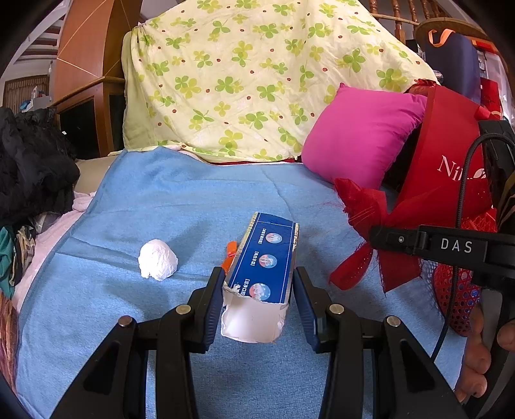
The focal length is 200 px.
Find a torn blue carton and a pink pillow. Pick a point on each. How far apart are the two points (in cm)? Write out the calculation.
Torn blue carton: at (262, 277), depth ≈ 11.3 cm
Pink pillow: at (363, 138), depth ≈ 41.3 cm
Gap in the image plane ≈ 35.7 cm
Depth gap = 41.3 − 11.3 = 30.0 cm
Total distance = √(gap in the image plane² + depth gap²) = √(35.7² + 30.0²) = 46.6 cm
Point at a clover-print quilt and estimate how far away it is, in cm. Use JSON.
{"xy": [257, 74], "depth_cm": 75.9}
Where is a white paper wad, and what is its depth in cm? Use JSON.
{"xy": [157, 260], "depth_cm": 23.1}
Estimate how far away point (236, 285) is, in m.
0.11
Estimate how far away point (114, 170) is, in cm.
48.6
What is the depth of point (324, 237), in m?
0.33
